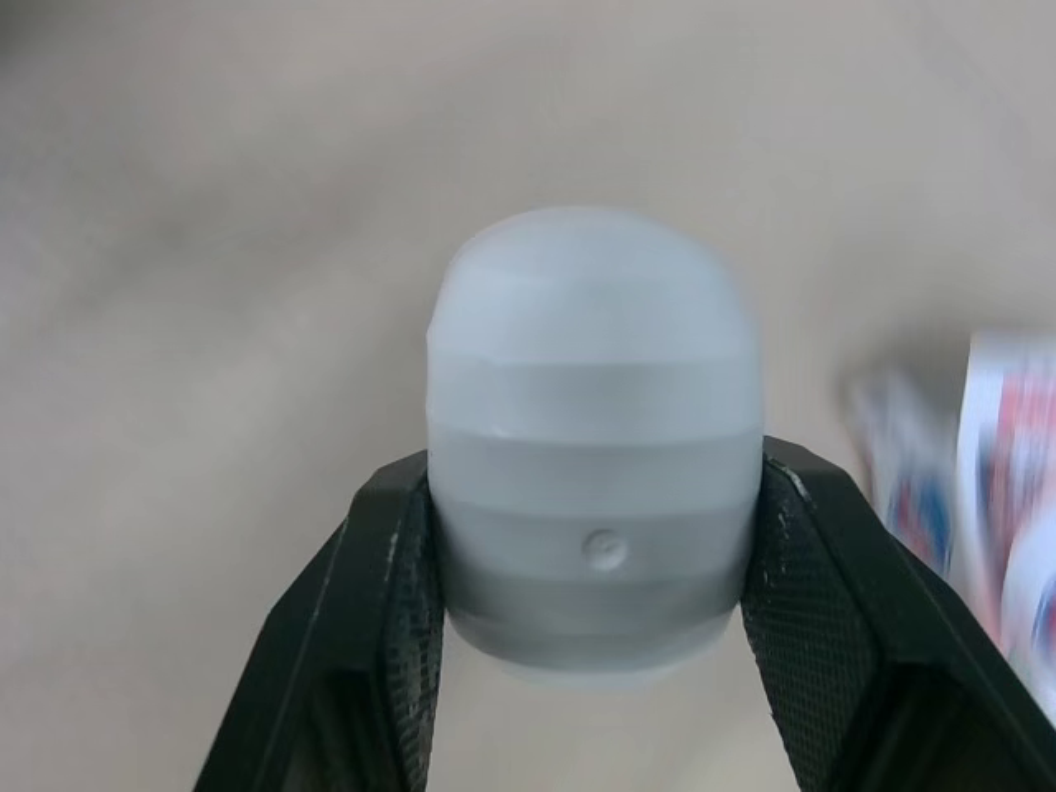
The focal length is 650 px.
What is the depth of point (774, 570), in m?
0.077
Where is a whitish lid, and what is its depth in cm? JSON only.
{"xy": [589, 479], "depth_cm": 7.2}
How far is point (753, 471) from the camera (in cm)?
7.9
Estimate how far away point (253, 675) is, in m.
0.061
